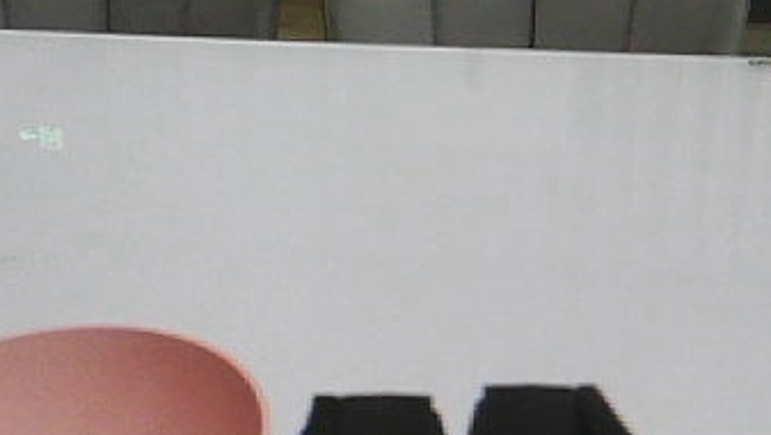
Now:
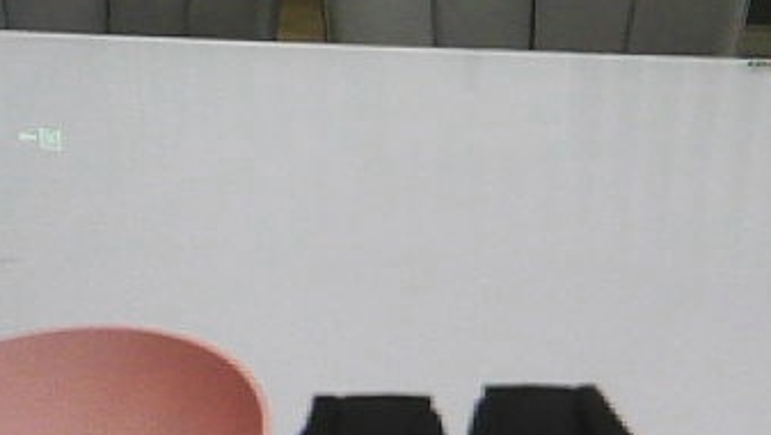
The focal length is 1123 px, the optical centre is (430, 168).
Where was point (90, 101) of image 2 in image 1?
[90, 100]
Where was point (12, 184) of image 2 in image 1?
[12, 183]
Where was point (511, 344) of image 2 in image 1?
[512, 343]
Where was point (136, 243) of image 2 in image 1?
[135, 242]
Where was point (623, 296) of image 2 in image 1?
[624, 295]
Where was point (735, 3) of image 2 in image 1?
[736, 1]
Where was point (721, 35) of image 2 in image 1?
[722, 34]
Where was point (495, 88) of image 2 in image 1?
[495, 86]
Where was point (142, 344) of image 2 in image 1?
[142, 343]
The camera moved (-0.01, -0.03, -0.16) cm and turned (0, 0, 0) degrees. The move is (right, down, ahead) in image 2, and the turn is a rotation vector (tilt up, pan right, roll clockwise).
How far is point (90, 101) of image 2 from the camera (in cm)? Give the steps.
Match in image 1: (90, 100)
Lens distortion: small
Corrected for the turn = (90, 100) rotated by (0, 0, 0) degrees = (90, 100)
Parallax in y = 100 - 101 = -1 px, too small to triangulate
Depth by eye ≈ 78.5 cm
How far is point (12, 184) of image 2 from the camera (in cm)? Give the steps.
Match in image 1: (12, 183)
Lens distortion: small
Corrected for the turn = (12, 183) rotated by (0, 0, 0) degrees = (12, 183)
Parallax in y = 183 - 184 = -1 px, too small to triangulate
Depth by eye ≈ 65.2 cm
